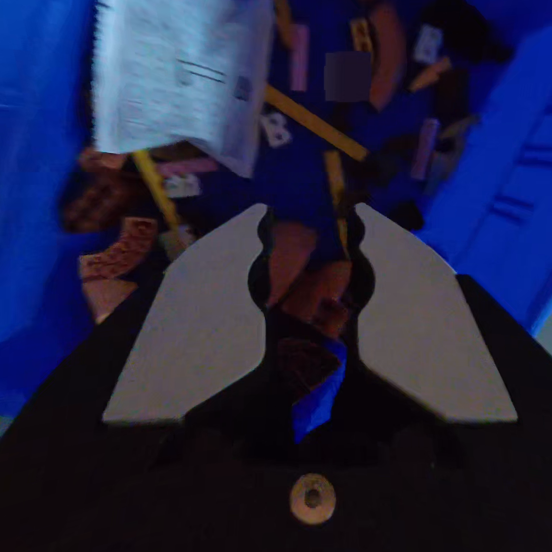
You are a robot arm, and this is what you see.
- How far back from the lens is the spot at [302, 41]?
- 174 mm
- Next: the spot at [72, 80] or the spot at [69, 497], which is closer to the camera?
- the spot at [69, 497]
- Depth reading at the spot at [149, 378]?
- 74 mm
